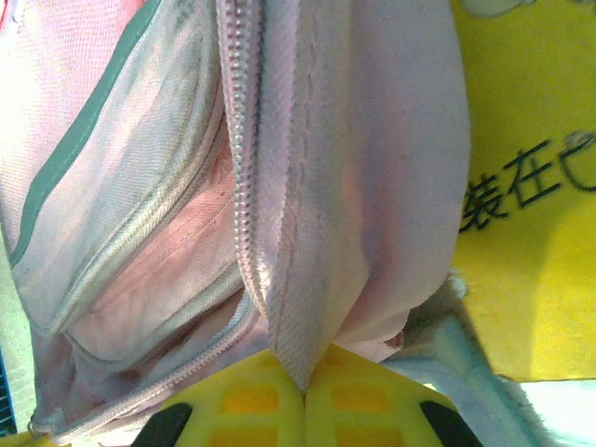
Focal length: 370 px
Depth to the yellow printed pack at pixel (531, 186), please.
The yellow printed pack at pixel (531, 186) sits about 0.105m away.
Answer this for the image: pixel (82, 166) closer to the camera than pixel (462, 364)? True or false?
False
Could you estimate how far pixel (389, 117) is from the camera?
0.087m from the camera.
